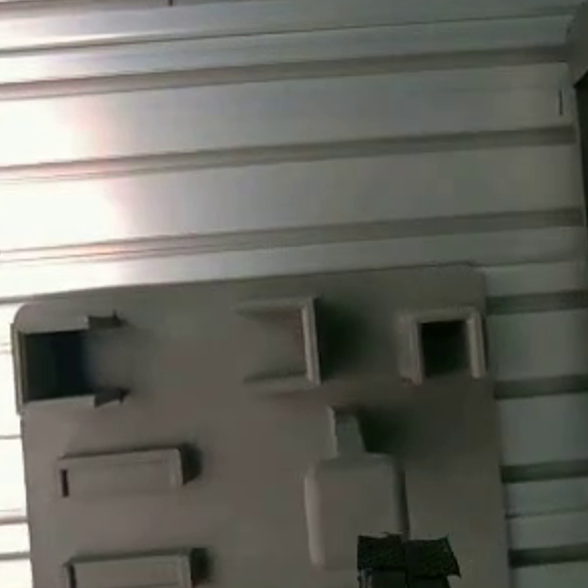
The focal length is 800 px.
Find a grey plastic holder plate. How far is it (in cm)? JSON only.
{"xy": [221, 430], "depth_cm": 36.4}
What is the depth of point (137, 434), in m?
0.363
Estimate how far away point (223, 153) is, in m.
0.378
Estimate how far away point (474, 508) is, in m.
0.367
